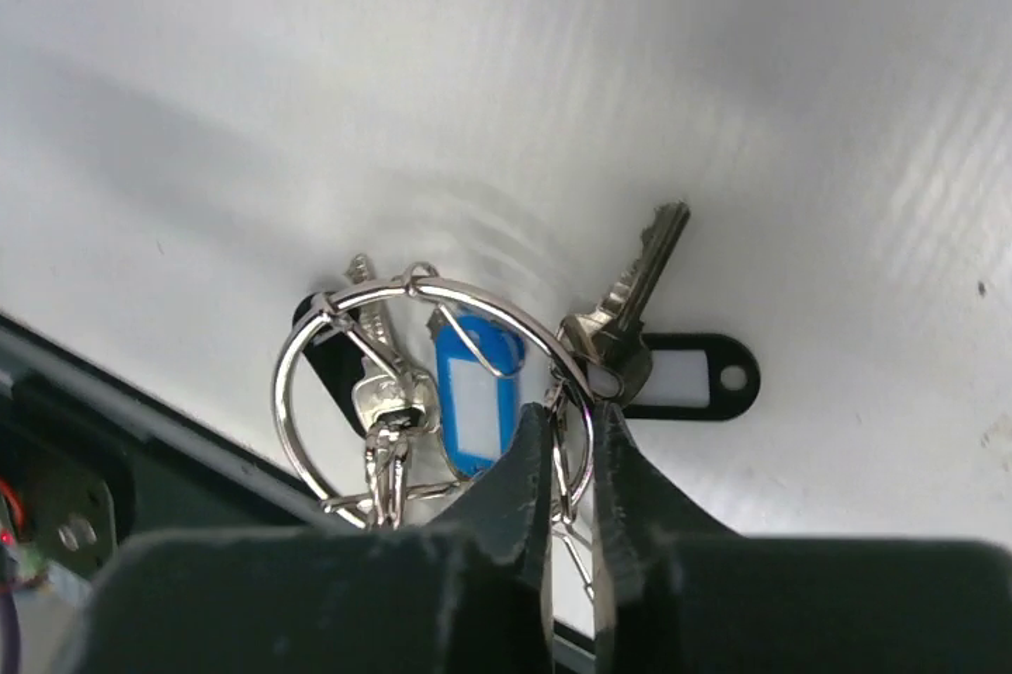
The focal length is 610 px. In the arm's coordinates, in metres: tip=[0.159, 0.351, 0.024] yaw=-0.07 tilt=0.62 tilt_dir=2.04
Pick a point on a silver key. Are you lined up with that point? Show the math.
Silver key: pixel (603, 333)
Going straight down, the gripper lands at: (586, 402)
Gap right in the image ≈ 0.007 m
Gap up in the image ≈ 0.022 m
Image right, in the arm's axes = (cos(yaw), sin(yaw)) = (cos(-0.07), sin(-0.07)) = (0.998, -0.070)
Image up, in the arm's axes = (-sin(yaw), cos(yaw)) = (0.070, 0.998)
Move = gap right * image right + gap up * image up = 0.007 * (0.998, -0.070) + 0.022 * (0.070, 0.998) = (0.009, 0.021) m
Goal = tip + move = (0.159, 0.351) + (0.009, 0.021) = (0.168, 0.372) m
Distance to move = sqrt(0.009^2 + 0.021^2) = 0.023 m
Lined up (within 0.02 m)? 0.023 >= 0.02, so no
